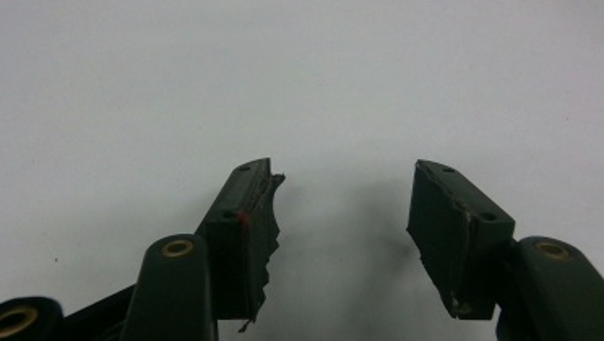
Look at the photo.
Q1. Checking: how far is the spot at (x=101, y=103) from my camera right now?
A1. 15.3cm

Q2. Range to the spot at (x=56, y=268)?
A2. 11.6cm

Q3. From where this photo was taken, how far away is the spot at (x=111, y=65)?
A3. 16.5cm

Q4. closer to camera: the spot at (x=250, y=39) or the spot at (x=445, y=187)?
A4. the spot at (x=445, y=187)

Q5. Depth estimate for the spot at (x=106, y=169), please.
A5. 13.5cm

